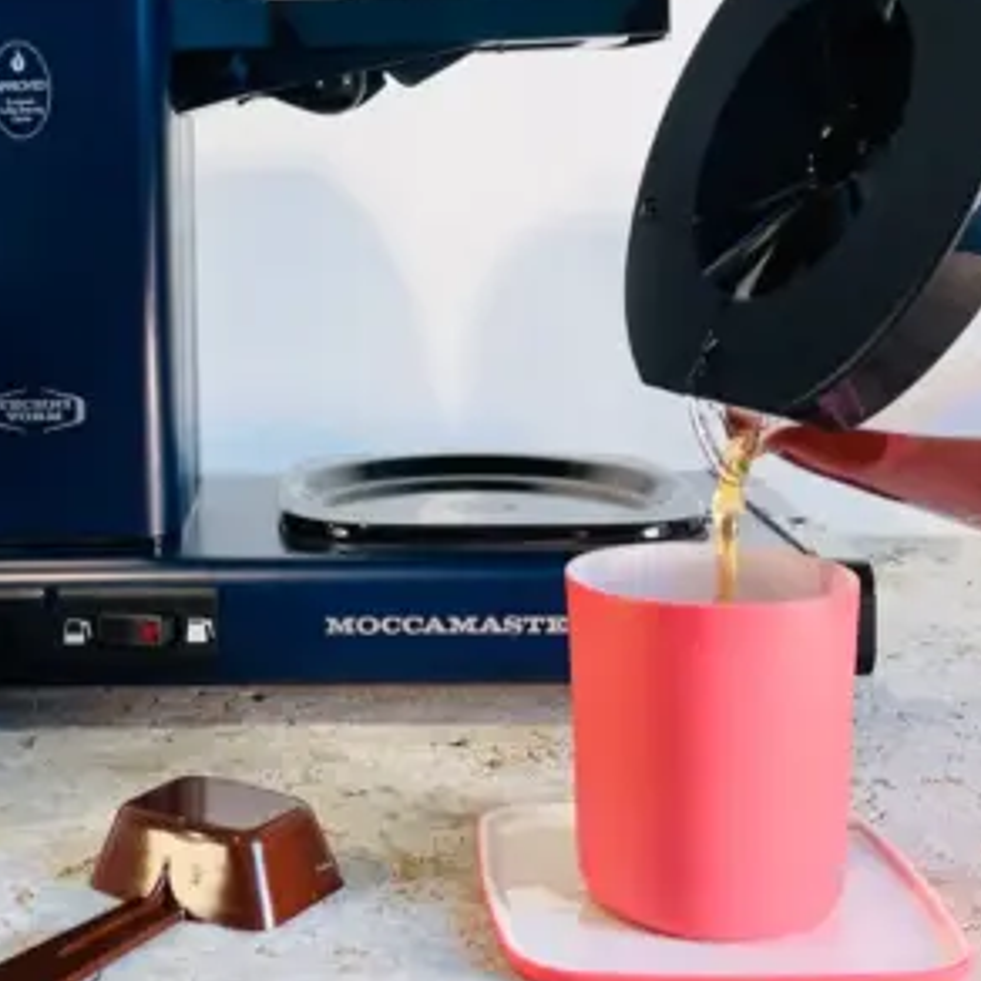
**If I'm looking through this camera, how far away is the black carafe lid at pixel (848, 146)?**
25.2 inches

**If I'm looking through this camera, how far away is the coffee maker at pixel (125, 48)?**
32.0 inches

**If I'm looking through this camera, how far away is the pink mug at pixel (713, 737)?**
24.3 inches

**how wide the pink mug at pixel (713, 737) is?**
2.6 inches

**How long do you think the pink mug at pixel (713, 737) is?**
3.7 inches

